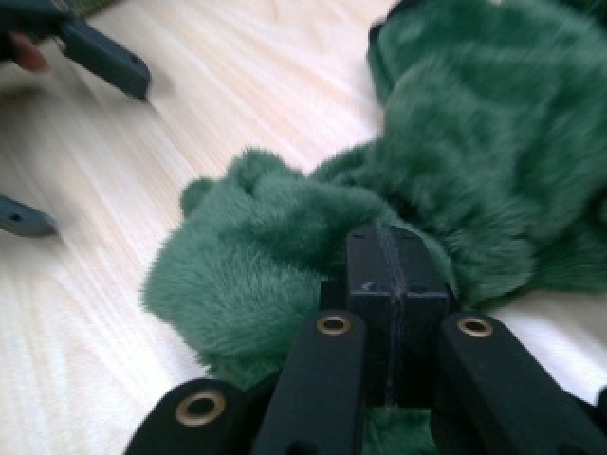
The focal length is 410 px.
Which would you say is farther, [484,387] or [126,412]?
[126,412]

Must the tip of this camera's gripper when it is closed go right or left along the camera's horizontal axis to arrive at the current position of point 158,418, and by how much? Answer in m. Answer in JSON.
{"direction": "left", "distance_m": 0.037}

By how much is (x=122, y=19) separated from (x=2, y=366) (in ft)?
0.685

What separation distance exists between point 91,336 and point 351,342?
0.442ft

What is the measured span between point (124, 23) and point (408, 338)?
27.3 centimetres

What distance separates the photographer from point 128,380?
0.499 ft

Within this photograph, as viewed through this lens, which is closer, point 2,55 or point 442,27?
point 442,27

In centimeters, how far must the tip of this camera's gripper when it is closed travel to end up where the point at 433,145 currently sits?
3.8

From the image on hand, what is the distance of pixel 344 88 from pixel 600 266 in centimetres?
13.3

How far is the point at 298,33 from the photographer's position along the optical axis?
22.5cm

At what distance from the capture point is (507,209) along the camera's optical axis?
0.111m

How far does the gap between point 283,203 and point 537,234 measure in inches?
2.86

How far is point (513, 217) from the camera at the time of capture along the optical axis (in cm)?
11.0

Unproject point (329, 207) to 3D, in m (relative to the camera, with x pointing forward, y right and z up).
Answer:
(0.098, 0.006, 0.005)

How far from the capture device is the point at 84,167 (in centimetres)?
20.9

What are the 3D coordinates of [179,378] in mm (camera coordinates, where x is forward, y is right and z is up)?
(148, -43, -53)

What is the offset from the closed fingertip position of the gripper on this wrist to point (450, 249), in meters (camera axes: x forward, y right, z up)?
(0.002, 0.023, 0.000)

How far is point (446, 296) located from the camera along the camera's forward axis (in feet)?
0.233

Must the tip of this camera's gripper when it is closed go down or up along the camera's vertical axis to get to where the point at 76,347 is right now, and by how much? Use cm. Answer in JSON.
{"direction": "down", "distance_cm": 3.9}

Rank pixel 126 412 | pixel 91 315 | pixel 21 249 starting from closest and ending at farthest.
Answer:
pixel 126 412 → pixel 91 315 → pixel 21 249

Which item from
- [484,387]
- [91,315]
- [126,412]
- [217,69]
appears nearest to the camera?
[484,387]

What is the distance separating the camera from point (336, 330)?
0.068m

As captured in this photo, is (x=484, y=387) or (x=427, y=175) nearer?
(x=484, y=387)

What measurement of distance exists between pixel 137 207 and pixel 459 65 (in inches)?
5.71

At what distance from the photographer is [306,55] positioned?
215 mm

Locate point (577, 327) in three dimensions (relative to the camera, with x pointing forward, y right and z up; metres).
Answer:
(0.127, 0.089, -0.033)

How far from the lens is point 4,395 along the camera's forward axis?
16.0 cm
